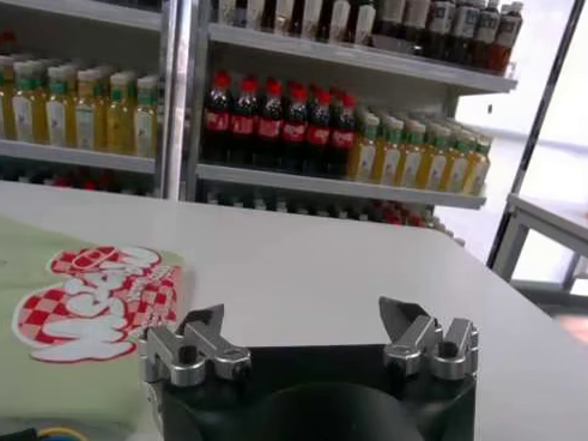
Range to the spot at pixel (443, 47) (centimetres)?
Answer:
~113.4 centimetres
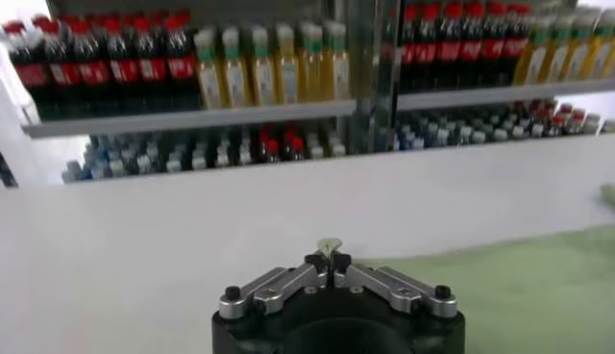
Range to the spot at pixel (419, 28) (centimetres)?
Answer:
~90.6 centimetres
